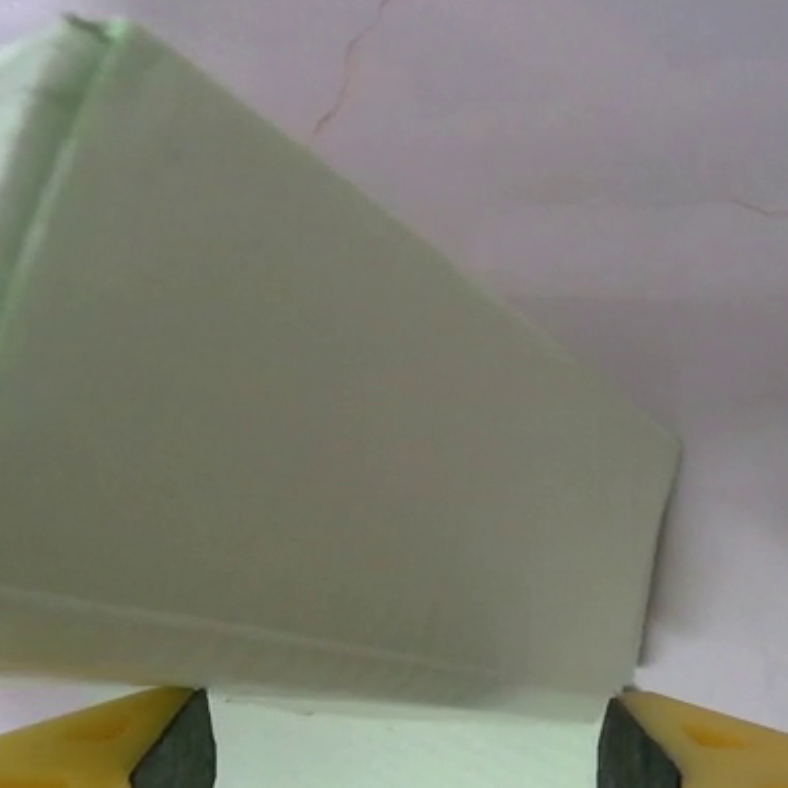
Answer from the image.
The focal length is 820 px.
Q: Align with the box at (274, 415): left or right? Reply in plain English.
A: Relative to my fingers, the box at (274, 415) is on my left.
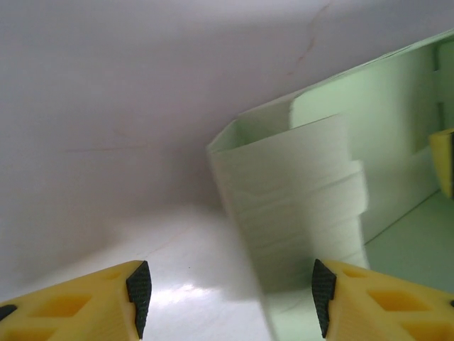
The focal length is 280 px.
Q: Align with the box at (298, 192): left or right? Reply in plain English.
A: Relative to my fingers, the box at (298, 192) is on my right.
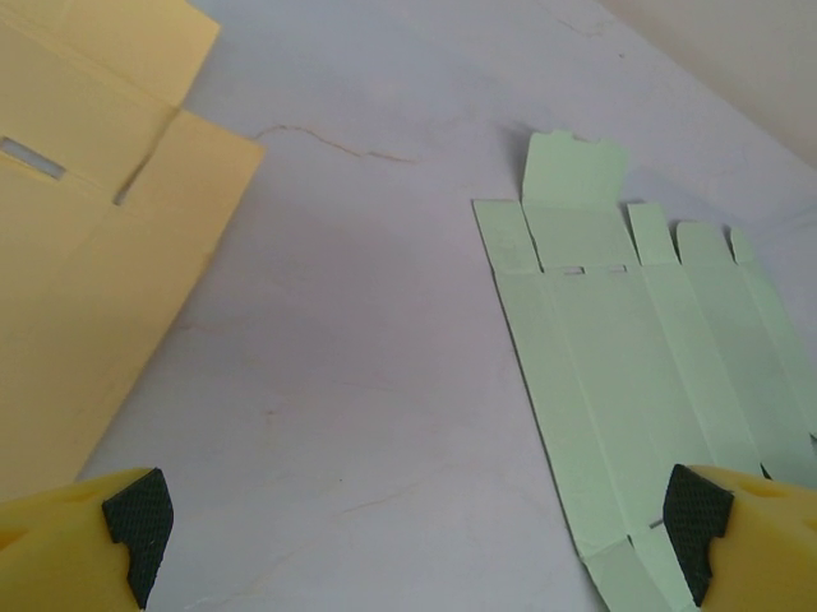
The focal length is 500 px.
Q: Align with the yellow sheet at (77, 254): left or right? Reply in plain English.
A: Relative to my fingers, the yellow sheet at (77, 254) is on my left.
